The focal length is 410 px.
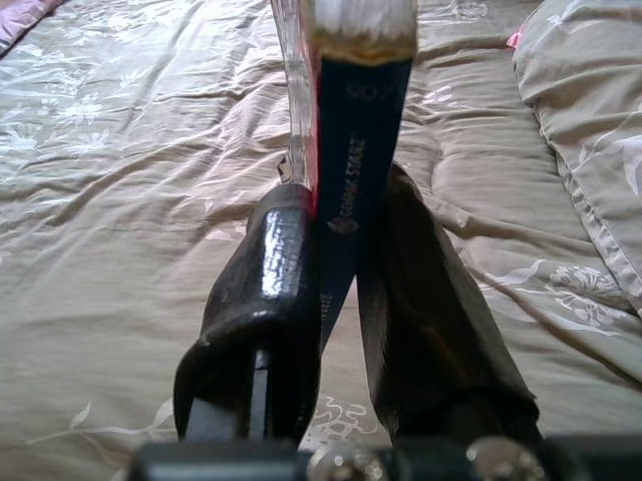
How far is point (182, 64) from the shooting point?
69.2cm

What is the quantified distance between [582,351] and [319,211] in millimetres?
316

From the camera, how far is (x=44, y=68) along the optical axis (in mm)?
740

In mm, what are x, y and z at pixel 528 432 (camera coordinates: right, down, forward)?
(36, 33, 68)

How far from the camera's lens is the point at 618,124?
13.84 inches

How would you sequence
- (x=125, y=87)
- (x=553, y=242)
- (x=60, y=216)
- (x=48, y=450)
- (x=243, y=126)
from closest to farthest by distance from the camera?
(x=48, y=450)
(x=553, y=242)
(x=60, y=216)
(x=243, y=126)
(x=125, y=87)

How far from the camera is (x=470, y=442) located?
6.2 cm

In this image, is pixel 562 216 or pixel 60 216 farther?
pixel 60 216

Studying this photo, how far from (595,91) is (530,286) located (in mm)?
210

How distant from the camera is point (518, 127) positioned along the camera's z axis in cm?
49.2

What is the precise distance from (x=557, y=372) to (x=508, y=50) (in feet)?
1.638

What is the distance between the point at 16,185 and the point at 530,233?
0.610m

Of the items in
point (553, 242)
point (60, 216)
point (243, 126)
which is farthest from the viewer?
point (243, 126)

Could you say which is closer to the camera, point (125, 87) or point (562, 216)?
point (562, 216)

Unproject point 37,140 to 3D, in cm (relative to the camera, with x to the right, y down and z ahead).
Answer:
(-40.8, -14.2, 58.8)

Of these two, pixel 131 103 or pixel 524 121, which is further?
pixel 131 103

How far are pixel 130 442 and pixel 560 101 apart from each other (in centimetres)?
51.6

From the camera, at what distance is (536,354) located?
0.993 ft

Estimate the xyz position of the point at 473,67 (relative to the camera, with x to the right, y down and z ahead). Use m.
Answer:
(0.231, -0.250, 0.587)

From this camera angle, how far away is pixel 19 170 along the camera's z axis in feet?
1.777

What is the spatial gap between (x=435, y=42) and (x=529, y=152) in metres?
0.286

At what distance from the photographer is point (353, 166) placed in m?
0.062

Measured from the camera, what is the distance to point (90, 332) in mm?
366
